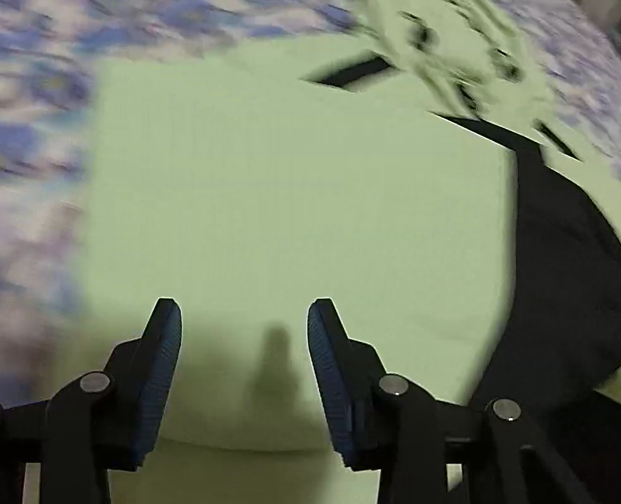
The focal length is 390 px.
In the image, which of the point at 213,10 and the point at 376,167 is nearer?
the point at 376,167

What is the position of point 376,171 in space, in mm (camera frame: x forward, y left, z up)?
(228, -40, 47)

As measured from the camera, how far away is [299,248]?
0.610 ft

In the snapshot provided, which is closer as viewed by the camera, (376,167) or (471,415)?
(471,415)

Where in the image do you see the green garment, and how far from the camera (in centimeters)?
[281,195], 19.4 centimeters

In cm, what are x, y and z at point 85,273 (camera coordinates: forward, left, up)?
(14.0, 9.1, -1.1)

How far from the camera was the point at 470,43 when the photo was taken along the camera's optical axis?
0.344m

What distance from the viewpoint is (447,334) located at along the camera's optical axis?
0.196m

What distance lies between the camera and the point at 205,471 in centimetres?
13.2

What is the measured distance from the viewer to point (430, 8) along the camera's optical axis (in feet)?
1.172

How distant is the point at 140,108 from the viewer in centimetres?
19.3

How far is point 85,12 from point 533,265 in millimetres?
394

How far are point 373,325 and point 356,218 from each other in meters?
0.059

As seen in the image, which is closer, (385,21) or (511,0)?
(385,21)

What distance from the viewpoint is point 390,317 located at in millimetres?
189

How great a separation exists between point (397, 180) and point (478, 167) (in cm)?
7.4

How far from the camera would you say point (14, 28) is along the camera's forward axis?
0.206 metres

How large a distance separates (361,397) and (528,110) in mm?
371
